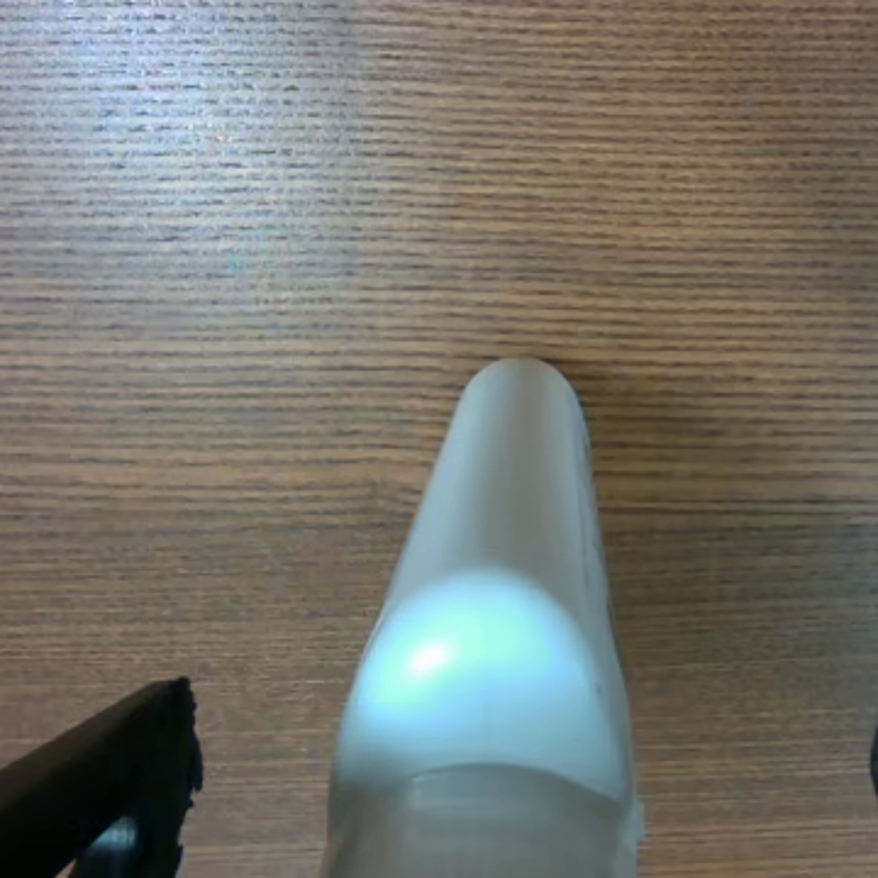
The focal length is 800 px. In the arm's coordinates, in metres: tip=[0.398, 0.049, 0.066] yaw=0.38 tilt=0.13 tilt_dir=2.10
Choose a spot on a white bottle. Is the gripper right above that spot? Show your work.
White bottle: pixel (481, 788)
Going straight down, the gripper lands at: (544, 482)
Gap right in the image ≈ -0.003 m
Gap up in the image ≈ 0.011 m, ignoring height (the point only appears below the landing spot because of the viewpoint)
Image right, in the arm's axes = (cos(yaw), sin(yaw)) = (cos(0.38), sin(0.38)) = (0.929, 0.371)
Image up, in the arm's axes = (-sin(yaw), cos(yaw)) = (-0.371, 0.929)
Move = gap right × image right + gap up × image up = -0.003 × (0.929, 0.371) + 0.011 × (-0.371, 0.929) = (-0.007, 0.009) m
Goal = tip + move = (0.398, 0.049) + (-0.007, 0.009) = (0.391, 0.058) m
Distance to move = √((-0.007)² + 0.009²) = 0.011 m
Lined up (within 0.02 m)? 0.011 < 0.02, so yes
